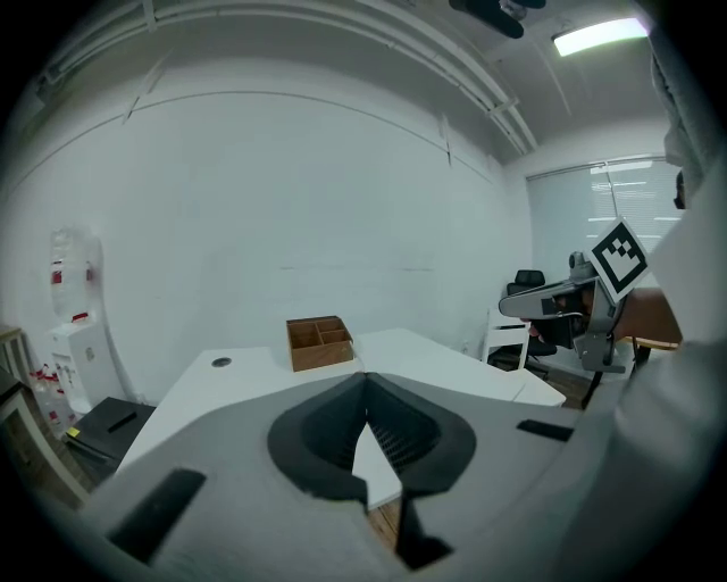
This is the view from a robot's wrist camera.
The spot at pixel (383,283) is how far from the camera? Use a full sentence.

The z-distance from the camera to the spot at pixel (383,283) is 102.9 cm.

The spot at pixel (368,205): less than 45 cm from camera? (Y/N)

N

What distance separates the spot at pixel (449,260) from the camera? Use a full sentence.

The distance between the lens and the spot at pixel (449,260) is 128.5 cm.

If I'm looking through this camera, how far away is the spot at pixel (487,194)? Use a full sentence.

The spot at pixel (487,194) sits 155.2 cm from the camera.

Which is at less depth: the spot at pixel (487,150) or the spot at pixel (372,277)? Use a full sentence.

Comparing the spot at pixel (487,150) with the spot at pixel (372,277), the nearer to the camera is the spot at pixel (372,277).

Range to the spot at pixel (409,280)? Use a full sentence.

Seen from the camera, the spot at pixel (409,280) lies at a depth of 111.7 cm.

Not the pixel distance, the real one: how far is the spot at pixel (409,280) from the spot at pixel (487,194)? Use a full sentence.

From the spot at pixel (409,280) to the spot at pixel (487,194) it is 155.3 cm.

